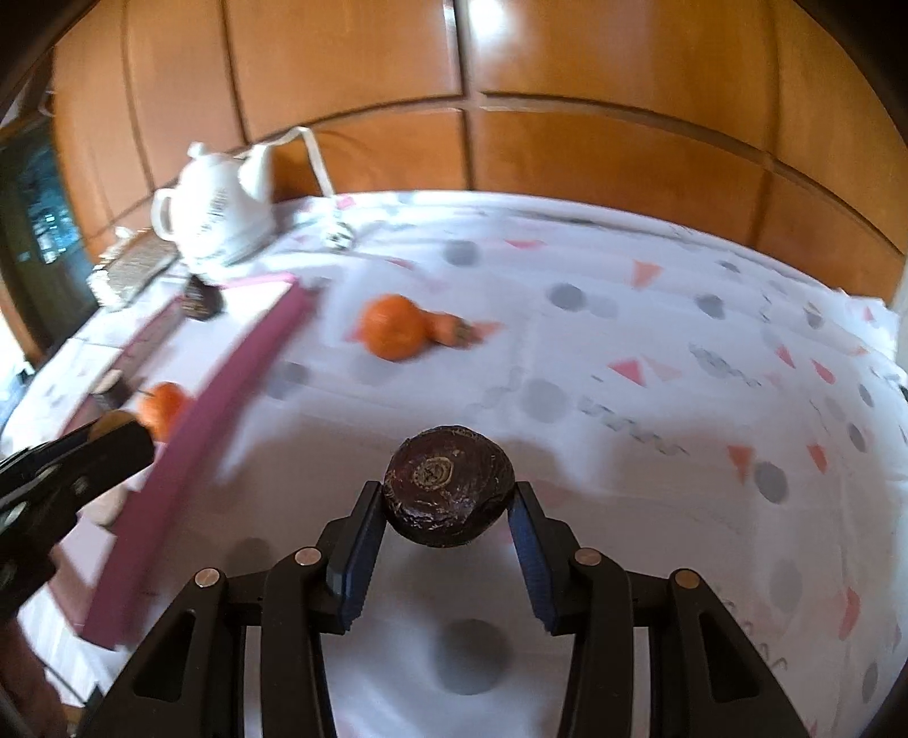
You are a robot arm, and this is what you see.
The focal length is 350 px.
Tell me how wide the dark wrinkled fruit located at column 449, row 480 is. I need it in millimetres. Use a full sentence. The dark wrinkled fruit located at column 449, row 480 is approximately 40 millimetres in width.
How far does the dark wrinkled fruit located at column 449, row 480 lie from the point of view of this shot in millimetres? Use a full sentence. From where the picture was taken, the dark wrinkled fruit located at column 449, row 480 is about 106 millimetres away.
